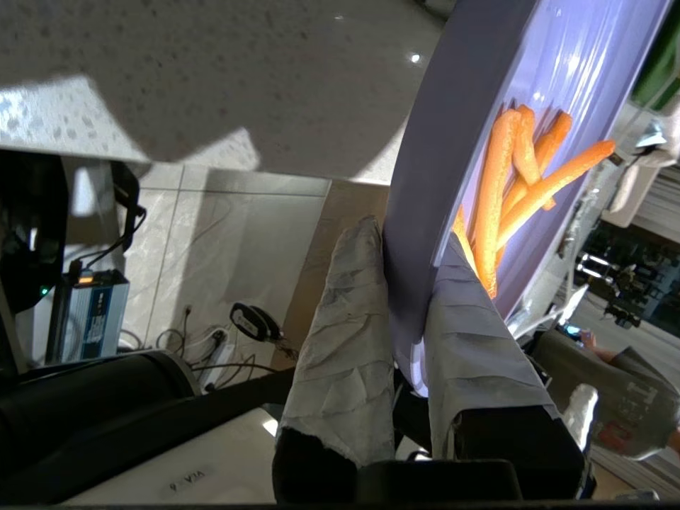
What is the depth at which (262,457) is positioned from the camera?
0.346 meters

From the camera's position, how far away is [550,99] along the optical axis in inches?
7.33

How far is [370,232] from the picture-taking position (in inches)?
4.68

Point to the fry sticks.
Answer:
(494, 180)

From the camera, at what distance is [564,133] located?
20.0 cm

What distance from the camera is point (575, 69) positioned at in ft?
0.604

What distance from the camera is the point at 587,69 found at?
0.615ft

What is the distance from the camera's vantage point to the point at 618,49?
0.187m
